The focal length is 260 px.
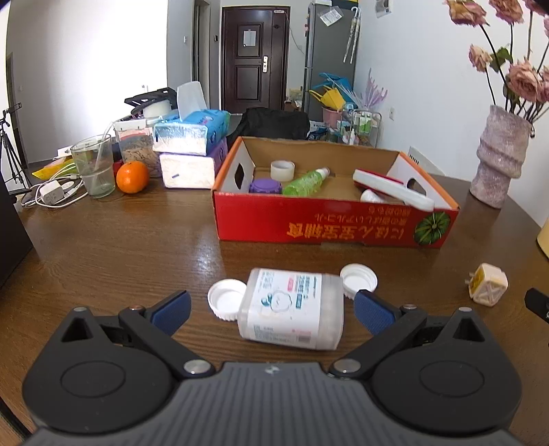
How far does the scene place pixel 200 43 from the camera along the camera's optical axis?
2998 millimetres

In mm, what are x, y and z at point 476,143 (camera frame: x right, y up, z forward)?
(848, 356, 777)

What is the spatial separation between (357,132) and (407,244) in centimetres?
171.6

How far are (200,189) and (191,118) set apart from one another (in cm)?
12.7

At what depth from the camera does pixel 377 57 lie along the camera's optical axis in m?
1.759

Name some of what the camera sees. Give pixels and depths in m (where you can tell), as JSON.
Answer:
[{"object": "tape roll", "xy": [282, 171], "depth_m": 0.453}, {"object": "purple lid", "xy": [265, 187], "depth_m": 0.406}, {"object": "green bottle", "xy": [307, 182], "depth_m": 0.402}, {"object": "red cardboard box", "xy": [329, 225], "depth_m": 0.303}, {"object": "glass", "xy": [94, 165]}, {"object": "clear plastic jar", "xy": [293, 307]}]

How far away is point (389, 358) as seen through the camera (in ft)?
0.196

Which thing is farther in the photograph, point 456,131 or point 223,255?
point 456,131

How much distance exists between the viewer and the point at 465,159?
86.4 centimetres

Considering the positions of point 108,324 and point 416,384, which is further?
point 108,324

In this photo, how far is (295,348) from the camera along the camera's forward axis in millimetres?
209

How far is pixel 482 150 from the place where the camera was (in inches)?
17.28

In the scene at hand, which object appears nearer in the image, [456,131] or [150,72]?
[456,131]

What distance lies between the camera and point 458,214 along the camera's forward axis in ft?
1.358

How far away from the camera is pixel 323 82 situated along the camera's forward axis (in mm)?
2446

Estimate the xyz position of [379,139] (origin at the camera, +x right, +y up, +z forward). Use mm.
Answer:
(853, 721, 1849)

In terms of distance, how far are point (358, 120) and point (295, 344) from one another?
75.87 inches

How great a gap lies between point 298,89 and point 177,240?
4.509 metres
